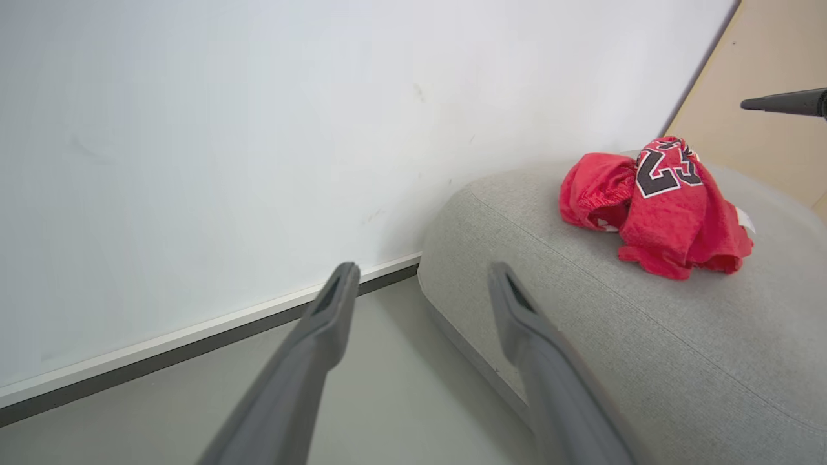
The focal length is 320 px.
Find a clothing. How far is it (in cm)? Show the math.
Location: (652, 206)
Edge pixels: (626, 261), (697, 157)
Apparent size = √((697 − 626)² + (261 − 157)²) = 126 px
Real size ≈ 15.2 cm
Depth = focal length × real size ÷ apparent size = 320 × 15.2 ÷ 126 = 38.6 cm
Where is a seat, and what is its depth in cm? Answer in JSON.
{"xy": [645, 349], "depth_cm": 33.5}
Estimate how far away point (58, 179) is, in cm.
29.7
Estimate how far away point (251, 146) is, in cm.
39.9
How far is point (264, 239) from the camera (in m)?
0.485
